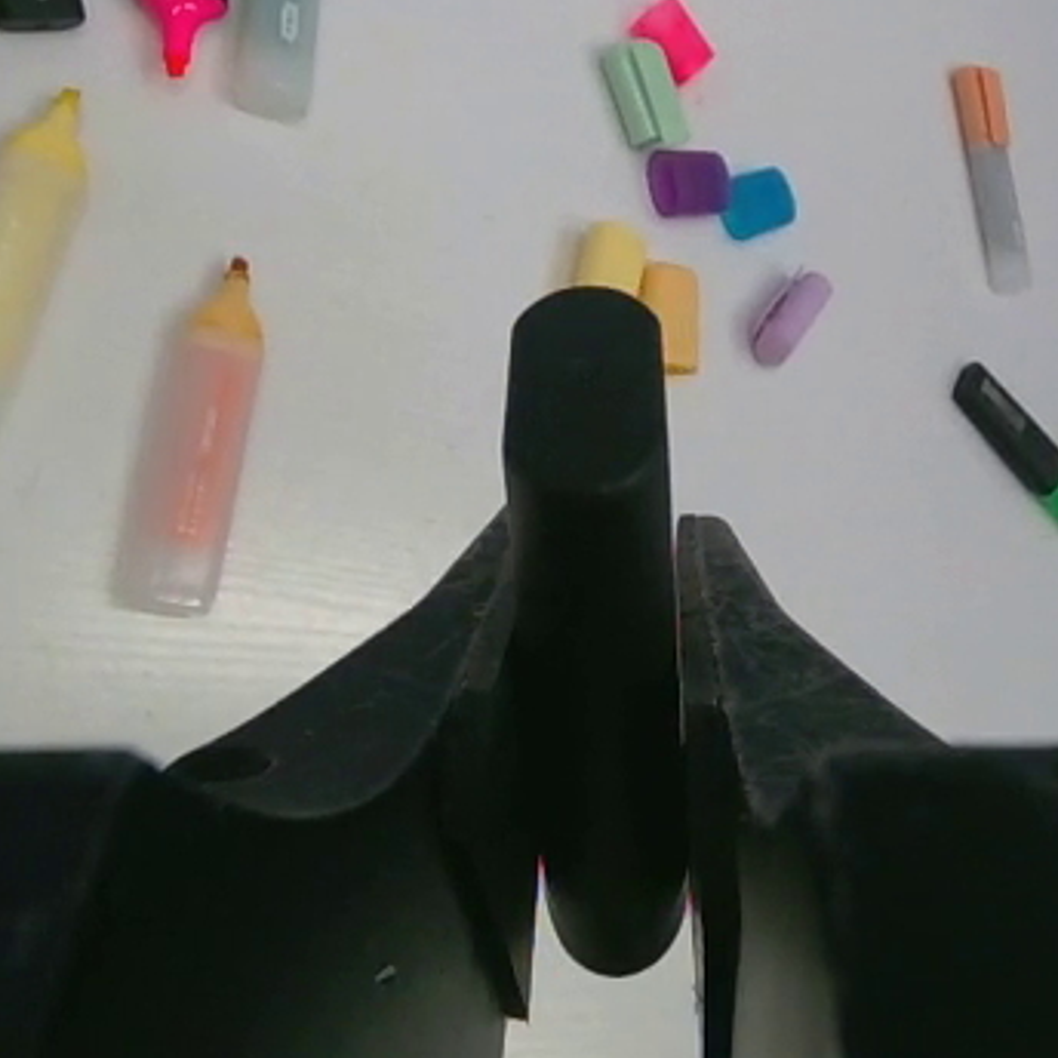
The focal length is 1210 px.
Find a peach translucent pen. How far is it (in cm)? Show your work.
Location: (189, 478)
Endpoints: (164, 610), (231, 263)
Size in the image = √((231 − 164)² + (610 − 263)²) = 353 px
Real size ≈ 10.0 cm
Depth = focal length × real size / size in the image = 1210 × 10.0 / 353 = 34.3 cm
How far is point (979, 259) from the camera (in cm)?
60.2
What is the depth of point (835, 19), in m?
0.56
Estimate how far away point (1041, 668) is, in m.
0.57
